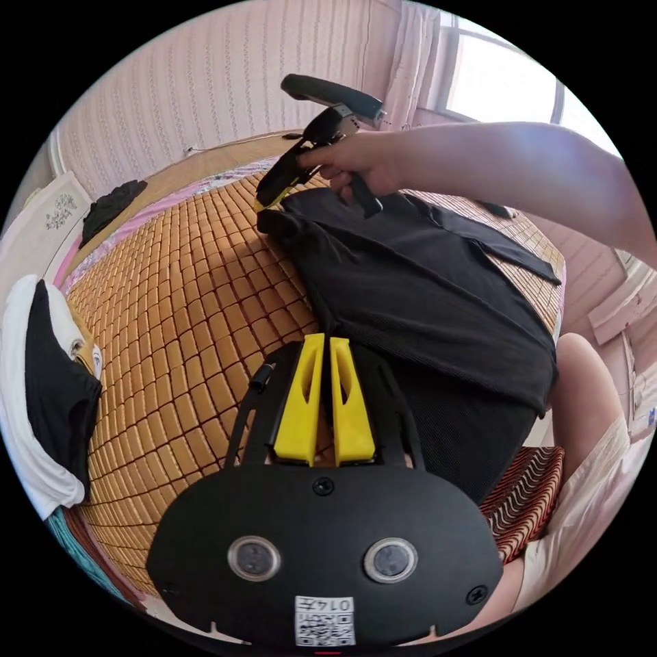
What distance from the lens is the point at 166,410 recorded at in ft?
0.564

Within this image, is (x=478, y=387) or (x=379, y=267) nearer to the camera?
(x=478, y=387)

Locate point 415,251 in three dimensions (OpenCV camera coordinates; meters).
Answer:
(0.151, -0.152, 0.313)

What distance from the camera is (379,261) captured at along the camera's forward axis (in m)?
0.290

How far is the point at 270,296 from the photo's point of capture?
10.13 inches

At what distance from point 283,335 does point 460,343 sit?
9.12 inches

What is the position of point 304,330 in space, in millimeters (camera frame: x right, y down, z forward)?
(-34, -5, 233)

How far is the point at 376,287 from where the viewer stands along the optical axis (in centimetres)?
26.2

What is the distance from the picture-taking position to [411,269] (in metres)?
0.288

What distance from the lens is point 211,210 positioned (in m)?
0.367

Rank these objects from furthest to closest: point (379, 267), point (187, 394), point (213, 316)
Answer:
1. point (379, 267)
2. point (213, 316)
3. point (187, 394)

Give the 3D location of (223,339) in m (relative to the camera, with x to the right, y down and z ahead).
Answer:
(-0.138, 0.006, 0.221)

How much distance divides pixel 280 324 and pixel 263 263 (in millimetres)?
120

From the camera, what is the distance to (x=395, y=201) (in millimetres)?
377

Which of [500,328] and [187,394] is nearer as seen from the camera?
[187,394]

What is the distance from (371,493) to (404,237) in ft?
1.290

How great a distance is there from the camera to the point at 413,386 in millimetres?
202

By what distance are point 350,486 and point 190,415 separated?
21.9 centimetres

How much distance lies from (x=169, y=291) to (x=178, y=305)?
0.047m

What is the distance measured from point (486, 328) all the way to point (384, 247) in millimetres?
209

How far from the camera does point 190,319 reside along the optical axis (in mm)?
231

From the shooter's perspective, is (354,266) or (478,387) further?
(354,266)

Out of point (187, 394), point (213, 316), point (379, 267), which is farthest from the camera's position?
point (379, 267)
